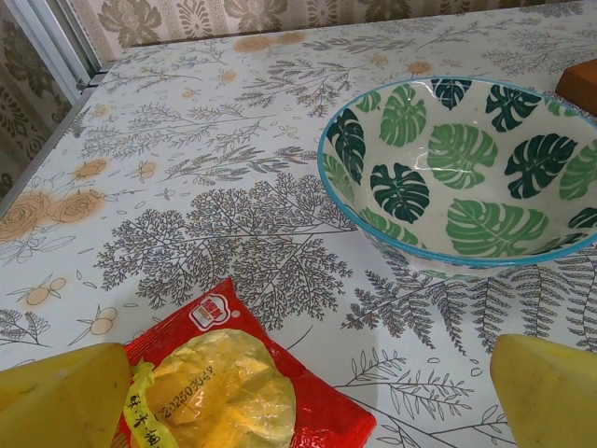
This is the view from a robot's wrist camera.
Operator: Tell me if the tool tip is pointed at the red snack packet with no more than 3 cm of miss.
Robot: no
